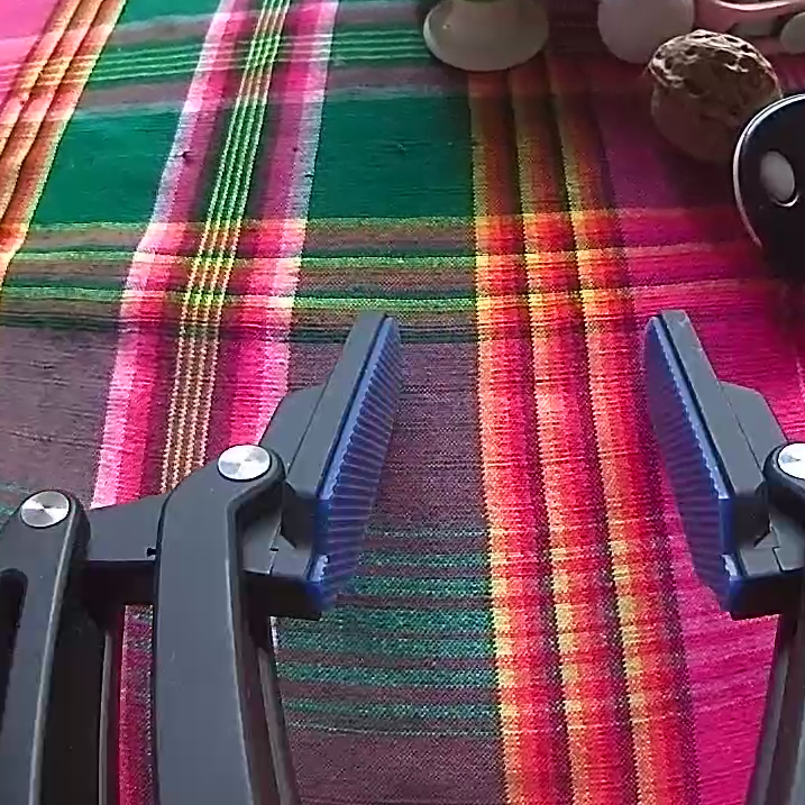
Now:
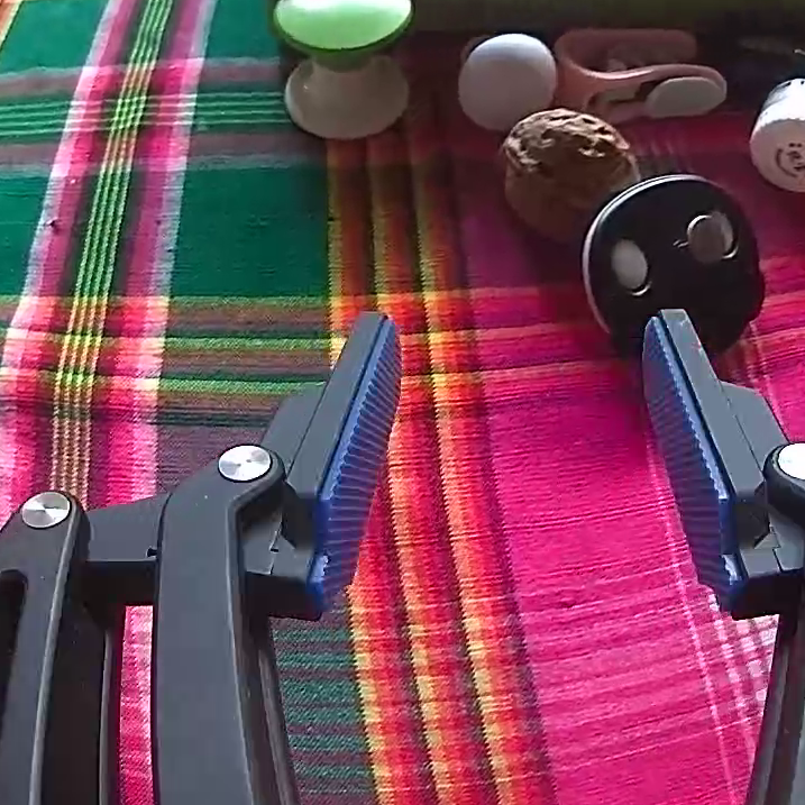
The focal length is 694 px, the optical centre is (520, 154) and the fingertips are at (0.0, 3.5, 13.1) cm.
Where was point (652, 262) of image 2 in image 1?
[798, 178]
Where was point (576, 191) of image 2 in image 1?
[723, 106]
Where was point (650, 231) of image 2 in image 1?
[795, 149]
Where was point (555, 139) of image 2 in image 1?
[699, 55]
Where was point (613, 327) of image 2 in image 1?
[764, 240]
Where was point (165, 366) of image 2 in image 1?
[301, 285]
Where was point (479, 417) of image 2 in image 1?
[629, 331]
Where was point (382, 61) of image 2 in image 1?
out of view
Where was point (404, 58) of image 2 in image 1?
out of view
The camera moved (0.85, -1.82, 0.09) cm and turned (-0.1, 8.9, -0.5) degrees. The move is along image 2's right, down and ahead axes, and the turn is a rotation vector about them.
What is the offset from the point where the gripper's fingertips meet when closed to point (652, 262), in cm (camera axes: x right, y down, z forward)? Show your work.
Match in image 1: (798, 178)
Lens distortion: small
With the camera's turn undone = (798, 178) rotated by (0.1, -8.9, 0.5) degrees = (679, 178)
Disparity in y = 178 - 262 = -84 px
Pixels from centre = 178 - 154 = 24 px
Depth = (focal length × move down - pixels from centre × move ahead) / disparity = (694 × (-1.82) - 24 × 0.09) / (-84) = (-1263.08 - 2.16) / (-84) = -1265.24 / (-84) = 15.1 cm
Right of the camera = (x - centre x) × depth / focal length = (652 - 520) × 15.1 / 694 = 2.9 cm
Down from the camera = (y - centre y) × depth / focal length = (262 - 154) × 15.1 / 694 = 2.3 cm
From the fingertips = (right, down, depth) - fingertips = (2.9, 2.3, 15.1) - (0.0, 3.5, 13.1) = (2.9, -1.2, 2.0) cm
Between the fingers? no
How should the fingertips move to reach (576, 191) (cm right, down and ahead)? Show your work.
Match in image 1: (723, 106)
Lens distortion: small
With the camera's turn undone = (723, 106) rotated by (0.1, -8.9, 0.5) degrees = (611, 108)
Disparity in y = 108 - 191 = -83 px
Pixels from centre = 108 - 154 = -46 px
Depth = (focal length × move down - pixels from centre × move ahead) / disparity = (694 × (-1.82) - (-46) × 0.09) / (-83) = (-1263.08 - (-4.14)) / (-83) = -1258.94 / (-83) = 15.2 cm
Right of the camera = (x - centre x) × depth / focal length = (576 - 520) × 15.2 / 694 = 1.2 cm
Down from the camera = (y - centre y) × depth / focal length = (191 - 154) × 15.2 / 694 = 0.8 cm
From the fingertips = (right, down, depth) - fingertips = (1.2, 0.8, 15.2) - (0.0, 3.5, 13.1) = (1.2, -2.7, 2.1) cm
Between the fingers? no
